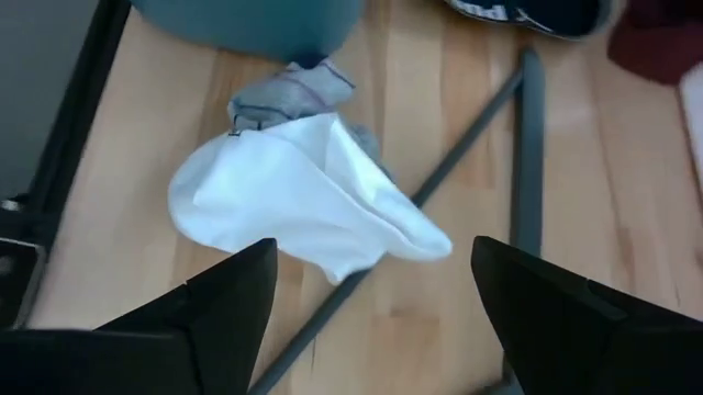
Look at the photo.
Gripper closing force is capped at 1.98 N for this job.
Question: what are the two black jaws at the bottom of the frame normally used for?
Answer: Gripping and picking up objects

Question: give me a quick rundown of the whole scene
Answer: Two black gripper fingers reach in from the bottom over a light wooden surface. Between and beyond them are a white piece of cloth or paper, a greyish fabric item behind it, and dark strips lying on the wood. Along the top edge there's part of a blue-grey object, a dark item with white markings and something dark red.

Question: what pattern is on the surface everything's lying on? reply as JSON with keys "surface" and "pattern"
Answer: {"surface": "tabletop", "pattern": "wood grain in strips"}

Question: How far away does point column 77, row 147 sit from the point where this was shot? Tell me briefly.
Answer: I'd say 8.3 inches.

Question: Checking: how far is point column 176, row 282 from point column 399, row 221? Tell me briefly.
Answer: Roughly 5.1 inches in a straight line.

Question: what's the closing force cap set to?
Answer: 1.98 N

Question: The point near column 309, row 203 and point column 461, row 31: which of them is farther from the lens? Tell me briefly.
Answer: Point column 461, row 31 is further away.

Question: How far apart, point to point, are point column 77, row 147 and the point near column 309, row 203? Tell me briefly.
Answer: The distance is about 5.7 inches.

